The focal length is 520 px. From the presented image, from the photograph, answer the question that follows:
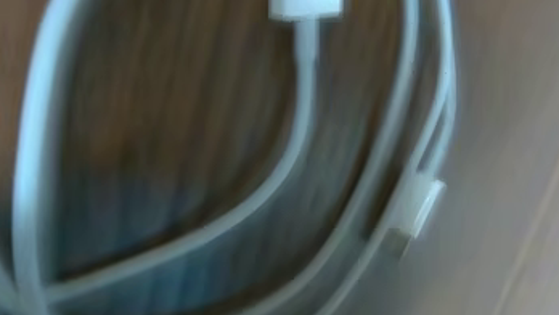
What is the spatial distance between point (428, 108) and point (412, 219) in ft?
0.114

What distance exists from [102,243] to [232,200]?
2.8 cm

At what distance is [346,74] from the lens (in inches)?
4.79

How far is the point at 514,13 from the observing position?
0.159 metres

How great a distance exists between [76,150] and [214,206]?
0.031m

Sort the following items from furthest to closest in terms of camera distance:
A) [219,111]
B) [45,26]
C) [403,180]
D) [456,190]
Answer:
[456,190] > [403,180] > [219,111] > [45,26]

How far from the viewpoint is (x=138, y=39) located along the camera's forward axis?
0.292 ft

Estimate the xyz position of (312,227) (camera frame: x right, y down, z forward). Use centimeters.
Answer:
(0.8, 1.8, 13.0)

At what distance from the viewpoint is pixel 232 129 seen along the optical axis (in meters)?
0.106

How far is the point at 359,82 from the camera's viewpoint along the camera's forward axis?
125 millimetres

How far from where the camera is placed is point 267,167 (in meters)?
0.115

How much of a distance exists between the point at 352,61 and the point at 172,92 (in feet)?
0.149

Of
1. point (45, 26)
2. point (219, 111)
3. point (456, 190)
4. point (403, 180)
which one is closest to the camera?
point (45, 26)

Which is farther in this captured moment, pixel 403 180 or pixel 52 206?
pixel 403 180

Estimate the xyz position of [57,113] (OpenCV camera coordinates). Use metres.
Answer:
(-0.035, -0.007, 0.084)

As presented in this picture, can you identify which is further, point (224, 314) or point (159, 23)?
point (224, 314)

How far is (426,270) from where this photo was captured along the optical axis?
17.3 centimetres

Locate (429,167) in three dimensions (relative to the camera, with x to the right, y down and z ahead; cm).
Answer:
(4.5, 0.3, 15.4)

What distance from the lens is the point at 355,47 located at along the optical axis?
120 mm

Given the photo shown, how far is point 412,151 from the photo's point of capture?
0.482 feet

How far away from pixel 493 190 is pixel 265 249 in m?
0.105
